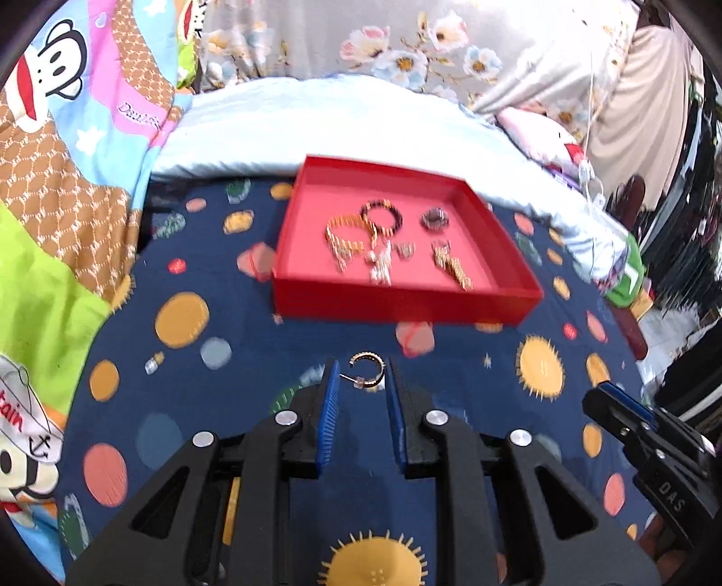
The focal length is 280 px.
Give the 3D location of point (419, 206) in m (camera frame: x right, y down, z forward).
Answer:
(0.085, -0.126, 0.384)

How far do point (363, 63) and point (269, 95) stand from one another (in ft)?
1.443

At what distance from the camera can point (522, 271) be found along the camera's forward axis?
10.10 inches

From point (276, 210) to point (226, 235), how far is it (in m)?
0.075

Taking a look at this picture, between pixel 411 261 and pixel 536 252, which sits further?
pixel 536 252

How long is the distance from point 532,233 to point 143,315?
56.5 cm

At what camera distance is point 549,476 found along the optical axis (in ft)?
0.155

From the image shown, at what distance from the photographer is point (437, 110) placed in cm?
86.4

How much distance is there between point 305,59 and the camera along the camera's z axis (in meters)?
0.777

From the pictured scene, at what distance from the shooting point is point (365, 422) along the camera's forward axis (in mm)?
178

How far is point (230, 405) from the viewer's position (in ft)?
0.545

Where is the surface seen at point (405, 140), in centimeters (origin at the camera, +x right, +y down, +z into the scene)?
(9.3, -31.9, 51.4)

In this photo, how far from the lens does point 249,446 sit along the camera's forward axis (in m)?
0.060

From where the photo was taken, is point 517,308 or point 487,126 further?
point 487,126

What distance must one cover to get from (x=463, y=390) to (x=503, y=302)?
0.085 metres

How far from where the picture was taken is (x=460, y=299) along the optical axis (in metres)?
0.217

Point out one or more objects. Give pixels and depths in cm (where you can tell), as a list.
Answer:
- gold hoop earring [368,372]
- gold bracelet [343,244]
- red tray [406,300]: 21.5 cm
- dark bead bracelet [381,214]
- navy cloth [226,316]: 21.4 cm
- pale blue pillow [361,117]: 58.1 cm
